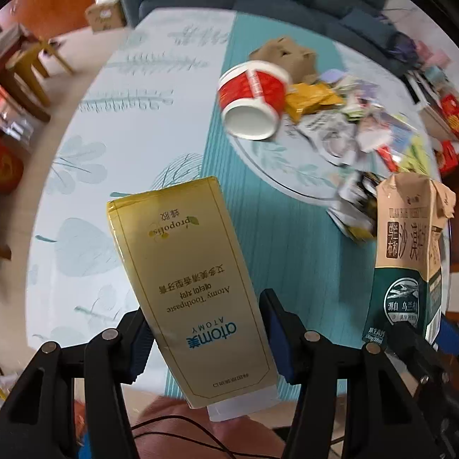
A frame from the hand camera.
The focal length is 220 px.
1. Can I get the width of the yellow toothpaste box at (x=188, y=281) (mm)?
49 mm
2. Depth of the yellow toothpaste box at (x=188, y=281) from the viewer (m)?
0.089 m
